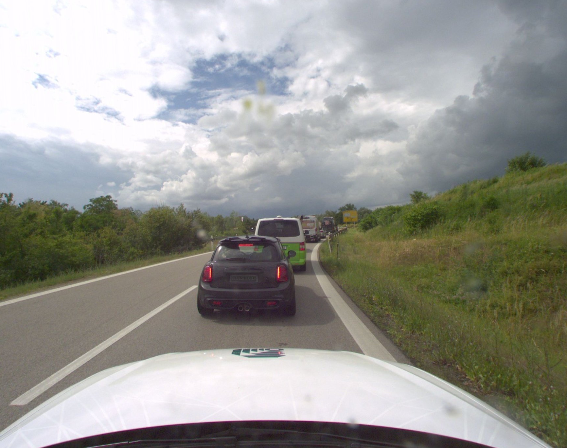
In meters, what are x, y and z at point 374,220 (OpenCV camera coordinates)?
(18.81, -0.78, 69.36)

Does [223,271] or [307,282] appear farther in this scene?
[307,282]

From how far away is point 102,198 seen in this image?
73.4m

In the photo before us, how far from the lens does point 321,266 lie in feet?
41.6

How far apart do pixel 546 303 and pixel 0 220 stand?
71.9 feet

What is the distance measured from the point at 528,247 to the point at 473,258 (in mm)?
1601

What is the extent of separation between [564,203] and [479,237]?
6464mm

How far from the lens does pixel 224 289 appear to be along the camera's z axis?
5.26 m

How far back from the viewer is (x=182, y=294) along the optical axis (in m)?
7.35

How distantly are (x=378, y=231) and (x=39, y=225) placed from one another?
31.1 meters

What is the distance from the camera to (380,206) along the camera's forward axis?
2955 inches

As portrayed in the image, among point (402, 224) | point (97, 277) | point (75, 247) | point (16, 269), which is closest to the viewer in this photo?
point (97, 277)

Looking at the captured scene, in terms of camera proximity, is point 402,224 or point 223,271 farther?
point 402,224

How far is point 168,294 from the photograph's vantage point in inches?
288

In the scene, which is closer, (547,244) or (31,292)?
(31,292)

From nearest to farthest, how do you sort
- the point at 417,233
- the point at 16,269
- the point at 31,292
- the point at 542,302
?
the point at 542,302
the point at 31,292
the point at 16,269
the point at 417,233

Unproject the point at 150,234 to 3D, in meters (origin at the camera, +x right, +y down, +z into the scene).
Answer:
(-11.84, 0.91, 26.83)

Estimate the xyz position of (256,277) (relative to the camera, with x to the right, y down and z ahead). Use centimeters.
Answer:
(-49, 90, 533)

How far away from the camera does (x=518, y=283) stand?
7.76 m

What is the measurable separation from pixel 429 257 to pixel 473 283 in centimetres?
454

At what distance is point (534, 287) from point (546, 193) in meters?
13.3

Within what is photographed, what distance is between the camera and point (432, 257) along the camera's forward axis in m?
12.1

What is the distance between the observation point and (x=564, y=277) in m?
7.13
